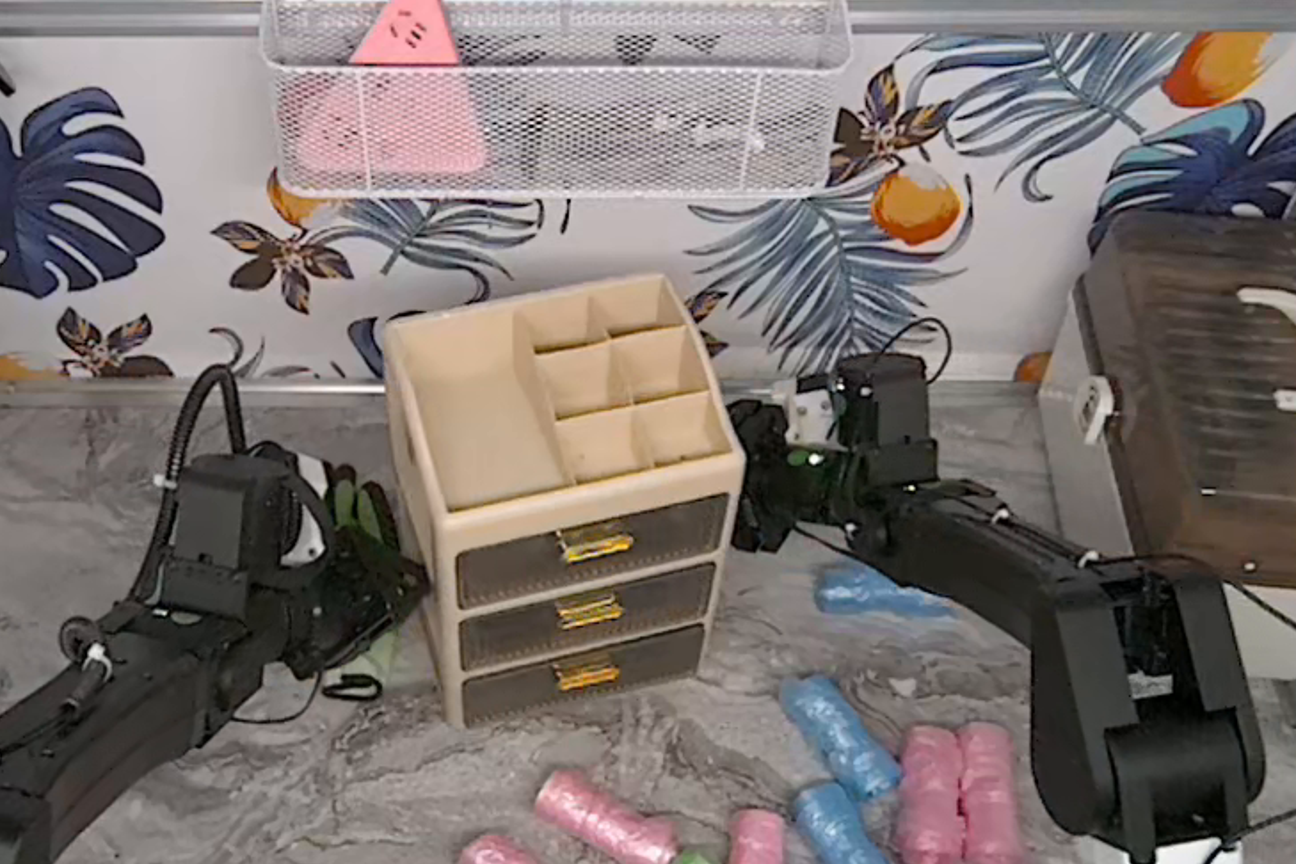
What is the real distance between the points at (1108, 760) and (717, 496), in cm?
30.7
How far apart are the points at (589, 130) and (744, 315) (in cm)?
31.1
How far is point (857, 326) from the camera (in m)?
1.249
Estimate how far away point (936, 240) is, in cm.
115.9
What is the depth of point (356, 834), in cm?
96.4
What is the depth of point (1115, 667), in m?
0.651
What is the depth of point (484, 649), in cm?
92.0
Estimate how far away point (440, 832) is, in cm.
96.3
